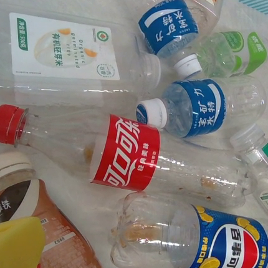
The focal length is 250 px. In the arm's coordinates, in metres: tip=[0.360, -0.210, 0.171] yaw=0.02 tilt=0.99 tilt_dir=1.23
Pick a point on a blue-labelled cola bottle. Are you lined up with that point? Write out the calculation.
Blue-labelled cola bottle: pixel (229, 242)
Going straight down, the gripper lands at: (95, 242)
Gap right in the picture ≈ 0.108 m
Gap up in the picture ≈ -0.001 m
Picture right, in the arm's axes = (cos(yaw), sin(yaw)) = (cos(0.02), sin(0.02)) = (1.000, 0.020)
Picture up, in the arm's axes = (-sin(yaw), cos(yaw)) = (-0.020, 1.000)
Move = gap right × picture right + gap up × picture up = 0.108 × (1.000, 0.020) + (-0.001) × (-0.020, 1.000) = (0.108, 0.001) m
Goal = tip + move = (0.360, -0.210) + (0.108, 0.001) = (0.468, -0.209) m
Distance to move = √(0.108² + 0.001²) = 0.108 m
Lined up (within 0.02 m)? 0.108 ≥ 0.02, so no
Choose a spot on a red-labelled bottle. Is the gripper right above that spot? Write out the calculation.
Red-labelled bottle: pixel (124, 151)
Going straight down, the gripper lands at: (95, 242)
Gap right in the picture ≈ 0.010 m
Gap up in the picture ≈ 0.065 m
Picture right, in the arm's axes = (cos(yaw), sin(yaw)) = (cos(0.02), sin(0.02)) = (1.000, 0.020)
Picture up, in the arm's axes = (-sin(yaw), cos(yaw)) = (-0.020, 1.000)
Move = gap right × picture right + gap up × picture up = 0.010 × (1.000, 0.020) + 0.065 × (-0.020, 1.000) = (0.009, 0.065) m
Goal = tip + move = (0.360, -0.210) + (0.009, 0.065) = (0.369, -0.145) m
Distance to move = √(0.009² + 0.065²) = 0.066 m
Lined up (within 0.02 m)? 0.066 ≥ 0.02, so no
